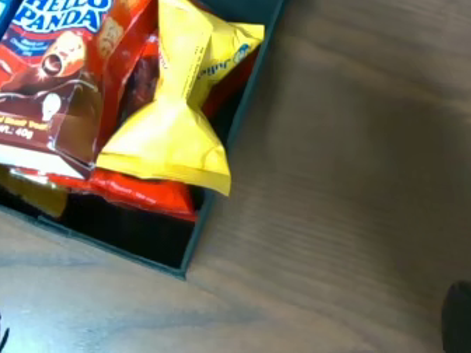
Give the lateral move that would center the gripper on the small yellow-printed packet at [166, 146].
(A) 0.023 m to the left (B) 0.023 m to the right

(A)

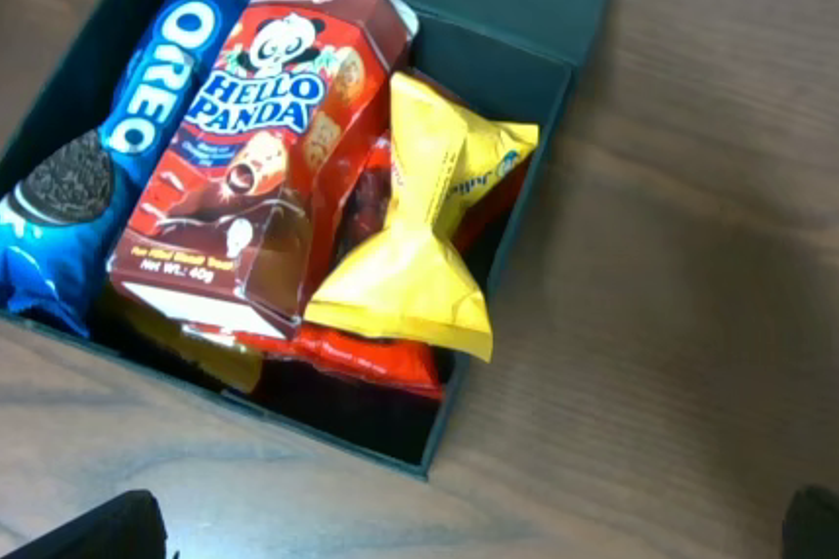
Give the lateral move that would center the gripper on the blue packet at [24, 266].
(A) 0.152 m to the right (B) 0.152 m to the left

(B)

